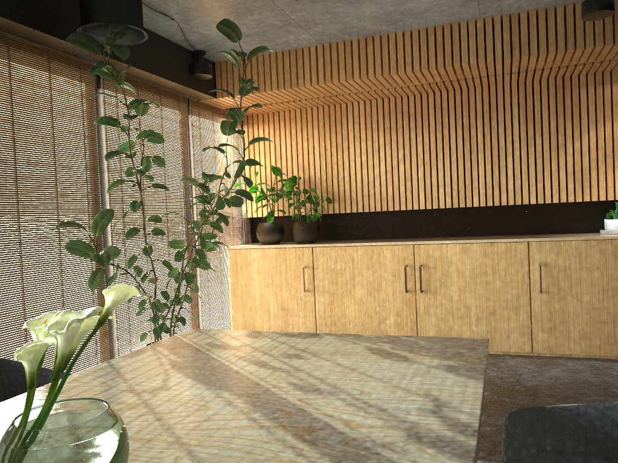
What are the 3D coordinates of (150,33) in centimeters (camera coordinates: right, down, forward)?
(-154, -193, 520)

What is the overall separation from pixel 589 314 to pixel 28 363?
563 cm

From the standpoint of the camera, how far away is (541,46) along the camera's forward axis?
5.12 m

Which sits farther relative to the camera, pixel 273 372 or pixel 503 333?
pixel 503 333

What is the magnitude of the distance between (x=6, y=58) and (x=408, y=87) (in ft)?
13.7

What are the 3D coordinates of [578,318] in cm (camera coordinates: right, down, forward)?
(281, 90, 559)

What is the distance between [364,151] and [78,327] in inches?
235

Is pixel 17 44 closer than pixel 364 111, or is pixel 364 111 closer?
pixel 17 44

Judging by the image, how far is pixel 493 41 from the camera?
19.0ft

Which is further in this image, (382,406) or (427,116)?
(427,116)

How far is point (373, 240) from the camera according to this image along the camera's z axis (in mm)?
6736

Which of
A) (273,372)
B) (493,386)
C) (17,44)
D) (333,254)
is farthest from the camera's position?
(333,254)

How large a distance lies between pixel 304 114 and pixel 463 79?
2137mm

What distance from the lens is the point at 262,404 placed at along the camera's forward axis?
1968 mm

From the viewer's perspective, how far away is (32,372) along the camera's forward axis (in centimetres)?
124

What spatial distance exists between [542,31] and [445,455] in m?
4.79

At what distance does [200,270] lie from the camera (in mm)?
6359

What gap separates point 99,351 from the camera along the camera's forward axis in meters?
4.74

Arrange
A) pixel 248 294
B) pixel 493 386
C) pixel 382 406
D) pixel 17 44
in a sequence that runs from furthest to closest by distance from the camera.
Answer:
pixel 248 294, pixel 493 386, pixel 17 44, pixel 382 406

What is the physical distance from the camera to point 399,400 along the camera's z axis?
6.38 ft

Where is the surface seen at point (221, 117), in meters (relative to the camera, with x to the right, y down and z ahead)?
(-1.14, -1.48, 6.94)

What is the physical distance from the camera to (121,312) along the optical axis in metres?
5.02

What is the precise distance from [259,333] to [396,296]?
3.32 m
